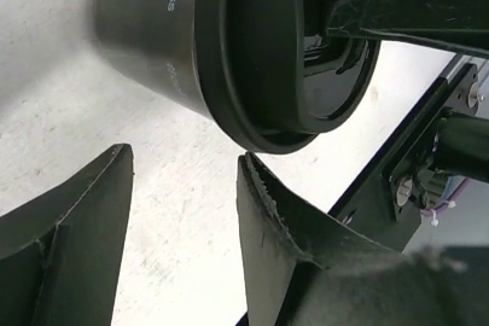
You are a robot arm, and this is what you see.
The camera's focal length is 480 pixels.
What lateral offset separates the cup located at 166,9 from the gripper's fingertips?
left: 0.6 cm
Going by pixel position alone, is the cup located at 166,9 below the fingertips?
no
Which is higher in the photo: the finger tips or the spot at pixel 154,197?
the finger tips
